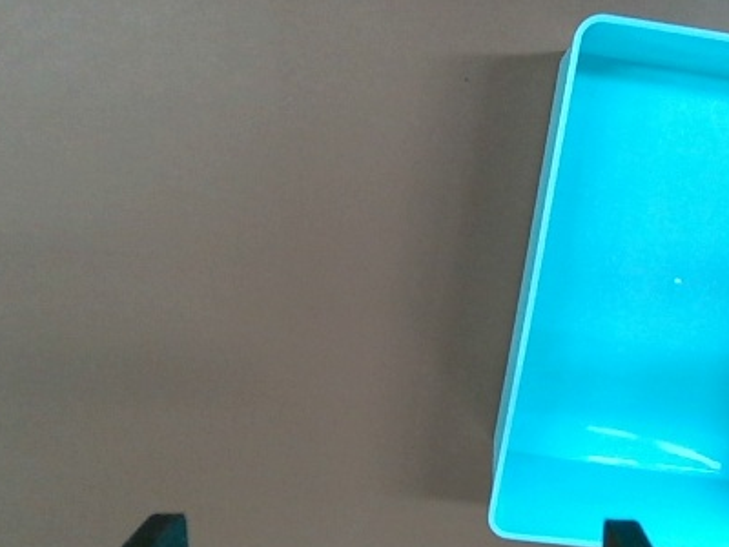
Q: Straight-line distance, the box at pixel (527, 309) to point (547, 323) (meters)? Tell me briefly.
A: ~0.097m
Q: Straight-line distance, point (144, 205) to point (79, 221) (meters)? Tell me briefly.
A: ~0.050m
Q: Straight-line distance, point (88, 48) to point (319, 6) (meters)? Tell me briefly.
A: ~0.162m
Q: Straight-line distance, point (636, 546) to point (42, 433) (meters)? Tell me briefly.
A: ~0.542m
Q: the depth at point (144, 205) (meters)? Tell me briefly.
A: Point (144, 205) sits about 0.525m away.
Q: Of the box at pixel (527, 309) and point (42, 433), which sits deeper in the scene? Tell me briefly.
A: Point (42, 433).
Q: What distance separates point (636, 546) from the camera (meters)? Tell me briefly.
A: About 0.128m from the camera.
